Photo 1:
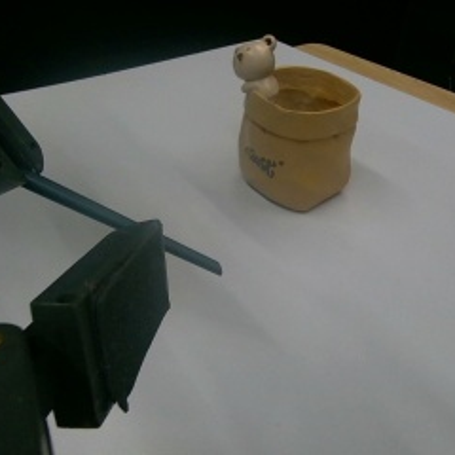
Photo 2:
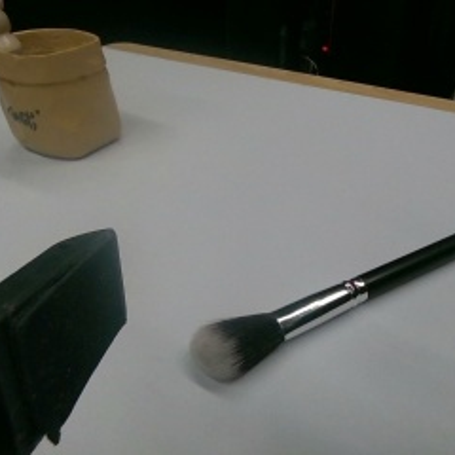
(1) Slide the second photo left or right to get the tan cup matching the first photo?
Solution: right
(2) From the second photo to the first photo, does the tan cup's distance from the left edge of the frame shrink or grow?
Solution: grow
